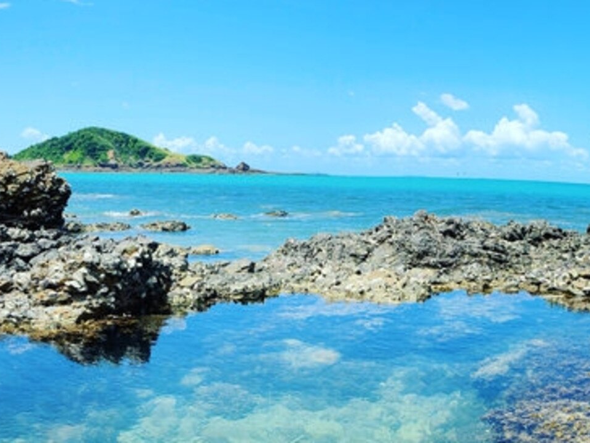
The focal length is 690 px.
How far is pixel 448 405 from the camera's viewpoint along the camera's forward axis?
21.2 meters

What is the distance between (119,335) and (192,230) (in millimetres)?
48317

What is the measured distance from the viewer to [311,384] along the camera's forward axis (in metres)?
23.2

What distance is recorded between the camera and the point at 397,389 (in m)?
22.7

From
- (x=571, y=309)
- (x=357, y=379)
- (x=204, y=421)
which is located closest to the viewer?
(x=204, y=421)

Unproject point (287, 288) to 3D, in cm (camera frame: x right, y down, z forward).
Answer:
(-43, 370, 3788)

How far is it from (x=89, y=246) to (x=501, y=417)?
824 inches

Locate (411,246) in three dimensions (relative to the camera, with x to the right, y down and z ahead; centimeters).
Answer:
(736, 158, 4378)

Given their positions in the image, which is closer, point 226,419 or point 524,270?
point 226,419

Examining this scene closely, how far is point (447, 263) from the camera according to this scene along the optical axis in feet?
141

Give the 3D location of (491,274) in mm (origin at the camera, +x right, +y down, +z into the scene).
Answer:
(11738, 3146, 41554)

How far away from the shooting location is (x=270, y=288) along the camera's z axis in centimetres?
3757

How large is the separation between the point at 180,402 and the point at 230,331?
8309 millimetres

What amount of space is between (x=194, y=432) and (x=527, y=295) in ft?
80.0

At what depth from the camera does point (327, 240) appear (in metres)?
48.0

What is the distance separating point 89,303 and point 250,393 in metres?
10.4

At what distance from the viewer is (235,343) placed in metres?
27.6

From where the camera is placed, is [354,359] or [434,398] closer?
[434,398]

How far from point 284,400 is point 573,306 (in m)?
19.8

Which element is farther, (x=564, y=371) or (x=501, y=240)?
(x=501, y=240)

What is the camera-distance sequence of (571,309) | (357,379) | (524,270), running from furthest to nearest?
(524,270) > (571,309) > (357,379)

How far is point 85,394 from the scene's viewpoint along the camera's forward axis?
21.4 meters

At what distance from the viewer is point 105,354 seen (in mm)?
25287
